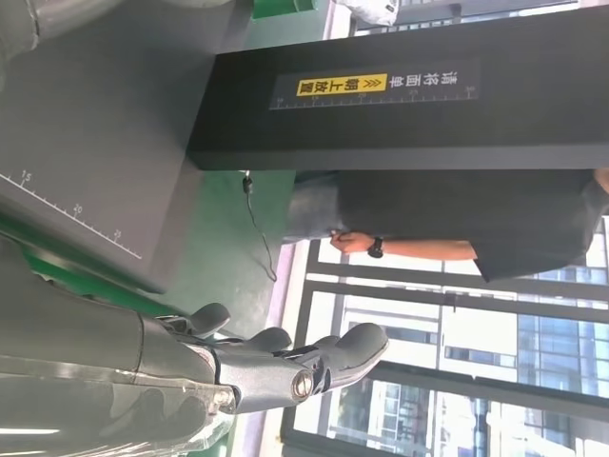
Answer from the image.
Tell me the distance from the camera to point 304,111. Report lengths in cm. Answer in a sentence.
It's 35.5cm away.

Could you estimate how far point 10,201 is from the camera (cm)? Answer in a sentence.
The depth is 23.3cm.

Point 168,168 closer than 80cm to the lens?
yes

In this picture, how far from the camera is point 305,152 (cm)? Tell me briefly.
34.3cm or so.

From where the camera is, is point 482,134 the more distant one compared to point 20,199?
yes

